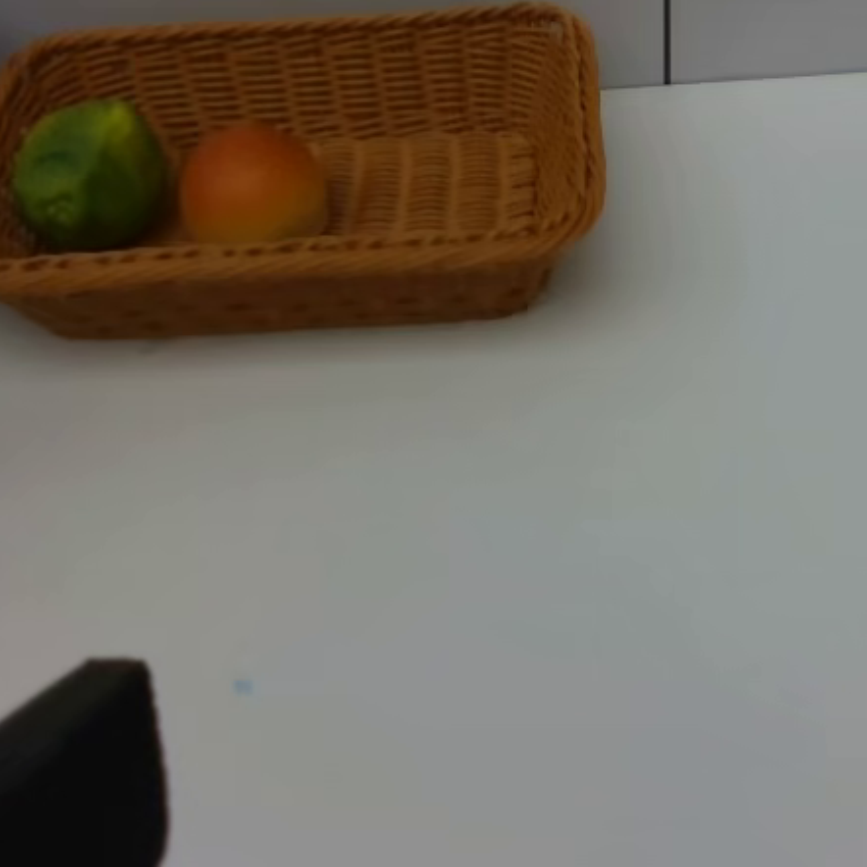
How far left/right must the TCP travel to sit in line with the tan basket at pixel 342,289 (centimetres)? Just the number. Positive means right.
-10.2
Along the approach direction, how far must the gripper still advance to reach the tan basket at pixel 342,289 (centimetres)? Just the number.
39.1
